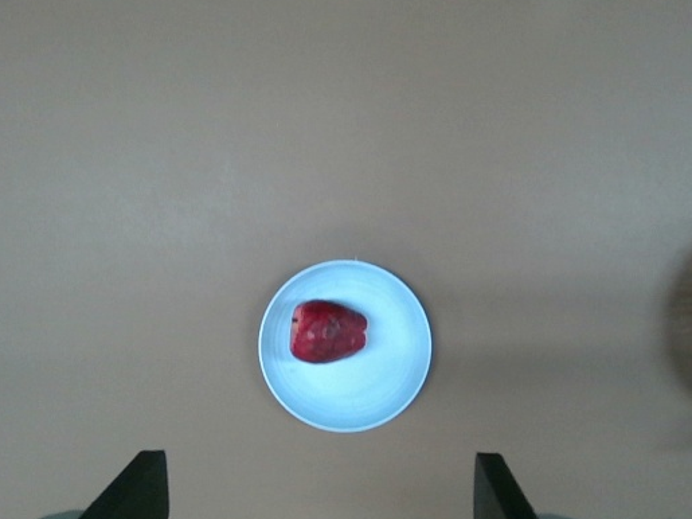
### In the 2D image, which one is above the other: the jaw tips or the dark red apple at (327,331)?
the dark red apple at (327,331)

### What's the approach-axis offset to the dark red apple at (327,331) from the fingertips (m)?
about 0.393m

